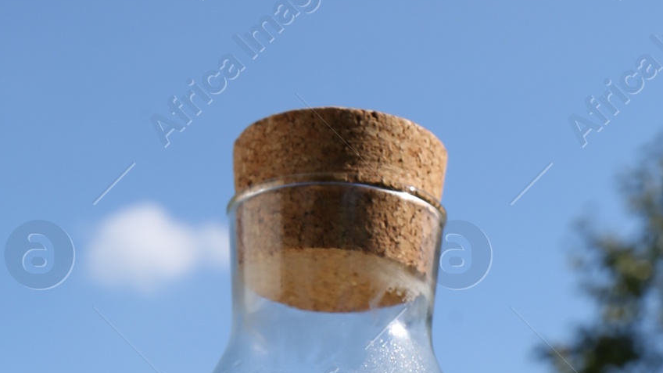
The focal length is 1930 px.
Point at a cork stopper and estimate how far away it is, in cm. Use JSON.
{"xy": [338, 209], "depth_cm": 52.0}
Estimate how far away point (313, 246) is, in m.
0.520
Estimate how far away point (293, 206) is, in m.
0.523
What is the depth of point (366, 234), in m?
0.522
